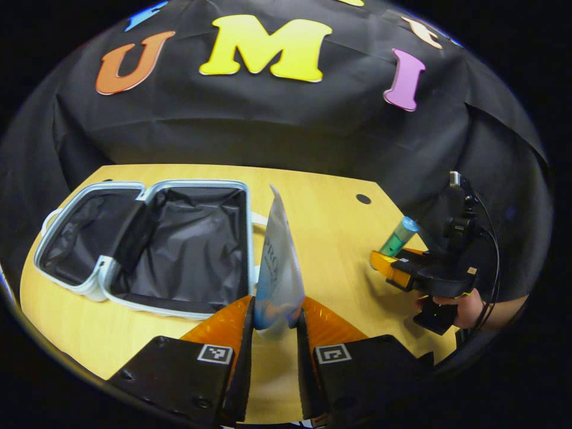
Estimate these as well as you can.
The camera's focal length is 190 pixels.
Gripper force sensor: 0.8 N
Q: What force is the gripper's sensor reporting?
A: The gripper's force sensor reads 0.8 N.
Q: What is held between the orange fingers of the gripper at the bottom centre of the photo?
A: a pale, pointed packet or tube
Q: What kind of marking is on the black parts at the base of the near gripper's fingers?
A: They have square black-and-white fiducial markers on them.
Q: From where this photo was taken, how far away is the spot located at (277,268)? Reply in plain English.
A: That's 10.4 cm.
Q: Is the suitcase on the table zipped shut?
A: No, the suitcase is lying open.
